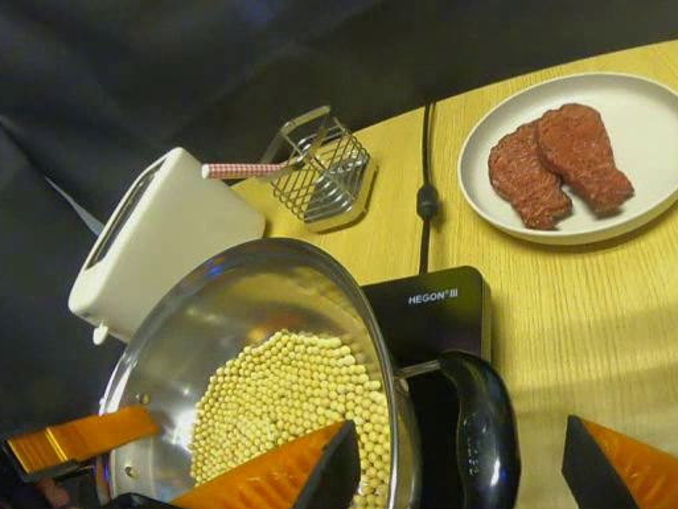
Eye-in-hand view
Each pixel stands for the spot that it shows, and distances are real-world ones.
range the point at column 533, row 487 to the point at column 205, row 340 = 25 cm
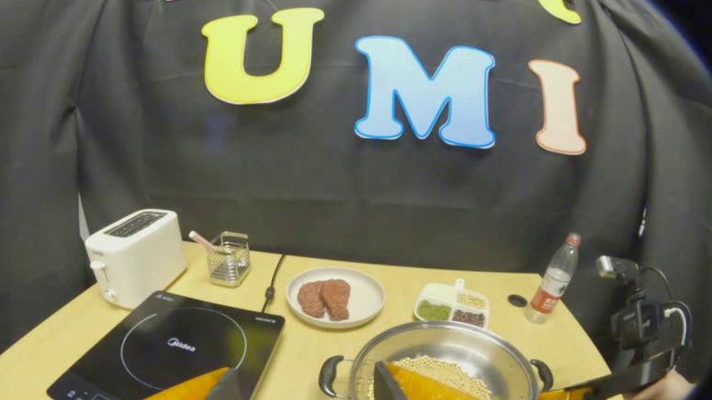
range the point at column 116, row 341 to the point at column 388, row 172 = 73 cm
